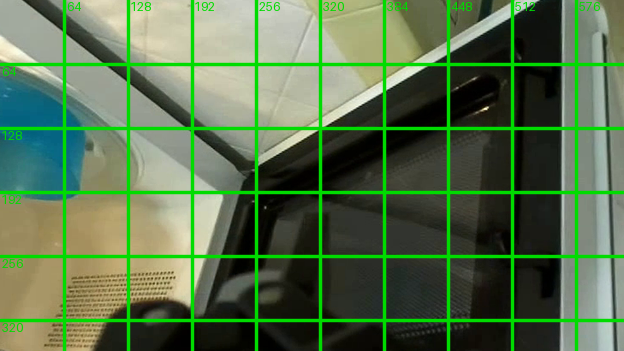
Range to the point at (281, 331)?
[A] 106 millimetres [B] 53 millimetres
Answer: A
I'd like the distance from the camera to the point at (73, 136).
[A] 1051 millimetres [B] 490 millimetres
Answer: B
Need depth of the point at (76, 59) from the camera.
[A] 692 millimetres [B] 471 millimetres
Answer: B
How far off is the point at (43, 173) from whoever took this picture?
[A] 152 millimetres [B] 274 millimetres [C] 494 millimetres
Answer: C
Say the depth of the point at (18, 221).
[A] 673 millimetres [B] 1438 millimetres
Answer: A
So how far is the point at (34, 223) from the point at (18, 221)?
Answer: 15 millimetres
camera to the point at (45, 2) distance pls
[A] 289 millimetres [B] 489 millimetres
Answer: B
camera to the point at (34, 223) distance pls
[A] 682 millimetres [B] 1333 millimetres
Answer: A
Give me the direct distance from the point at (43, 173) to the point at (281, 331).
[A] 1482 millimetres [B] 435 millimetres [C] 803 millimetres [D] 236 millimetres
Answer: B
